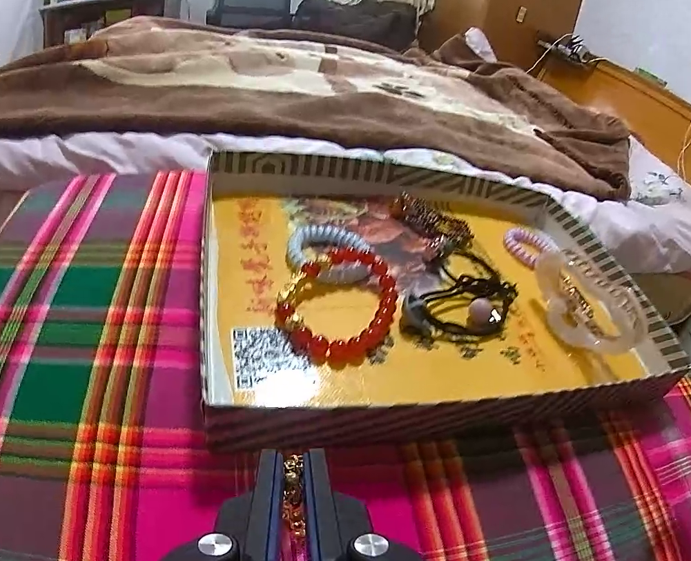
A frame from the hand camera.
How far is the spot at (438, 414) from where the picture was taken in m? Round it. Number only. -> 0.16
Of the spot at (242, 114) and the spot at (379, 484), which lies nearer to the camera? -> spot at (379, 484)
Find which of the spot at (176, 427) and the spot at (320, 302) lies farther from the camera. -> spot at (320, 302)
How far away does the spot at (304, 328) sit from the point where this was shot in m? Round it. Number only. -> 0.21
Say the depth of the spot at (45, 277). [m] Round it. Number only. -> 0.21
